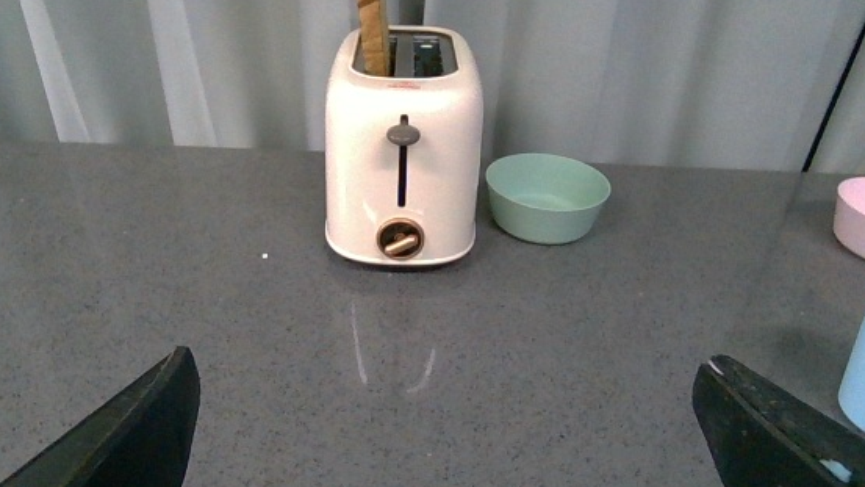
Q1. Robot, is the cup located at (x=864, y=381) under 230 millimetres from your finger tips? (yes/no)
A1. no

